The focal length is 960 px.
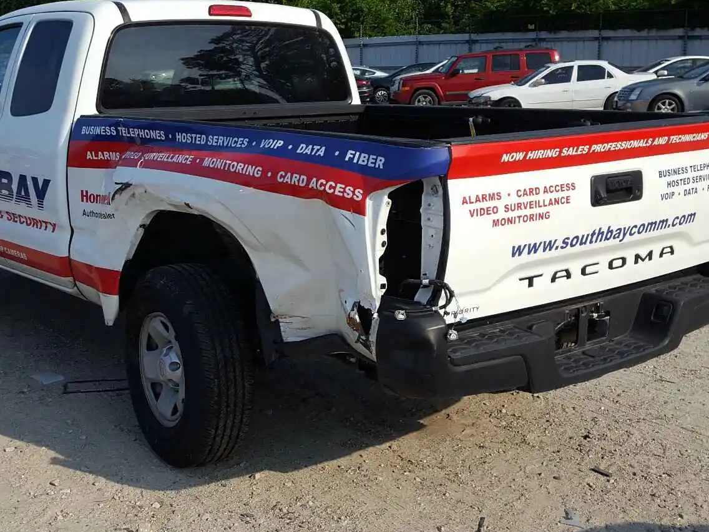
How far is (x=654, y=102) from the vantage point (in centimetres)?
2014

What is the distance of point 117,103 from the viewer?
4.85 meters

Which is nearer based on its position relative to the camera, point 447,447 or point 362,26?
point 447,447

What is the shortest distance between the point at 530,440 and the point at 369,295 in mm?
1627

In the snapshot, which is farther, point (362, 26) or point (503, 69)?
point (362, 26)

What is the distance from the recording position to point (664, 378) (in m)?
5.27

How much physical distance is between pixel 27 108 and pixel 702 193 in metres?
3.37

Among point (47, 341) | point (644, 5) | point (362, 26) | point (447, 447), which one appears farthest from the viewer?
point (362, 26)

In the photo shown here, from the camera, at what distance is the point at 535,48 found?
2726 cm

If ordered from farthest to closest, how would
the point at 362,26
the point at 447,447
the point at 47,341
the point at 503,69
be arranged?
the point at 362,26 → the point at 503,69 → the point at 47,341 → the point at 447,447

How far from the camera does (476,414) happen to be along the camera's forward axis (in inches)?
191

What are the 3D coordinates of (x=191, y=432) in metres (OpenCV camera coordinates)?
(-0.68, 0.69, 3.96)

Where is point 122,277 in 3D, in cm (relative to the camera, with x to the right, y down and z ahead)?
(-108, 5, 441)

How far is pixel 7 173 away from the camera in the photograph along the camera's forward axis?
16.7 ft

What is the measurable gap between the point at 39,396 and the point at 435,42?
45836 millimetres

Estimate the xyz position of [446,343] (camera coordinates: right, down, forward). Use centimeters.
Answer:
(31, 26, 328)

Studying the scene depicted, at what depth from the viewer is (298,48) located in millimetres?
5706

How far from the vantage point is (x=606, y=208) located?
12.4 ft

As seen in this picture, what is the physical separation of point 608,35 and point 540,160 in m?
41.5

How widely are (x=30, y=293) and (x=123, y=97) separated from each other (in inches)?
108

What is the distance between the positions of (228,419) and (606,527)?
155 centimetres

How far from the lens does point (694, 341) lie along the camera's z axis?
231 inches

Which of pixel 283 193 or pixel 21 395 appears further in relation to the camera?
pixel 21 395
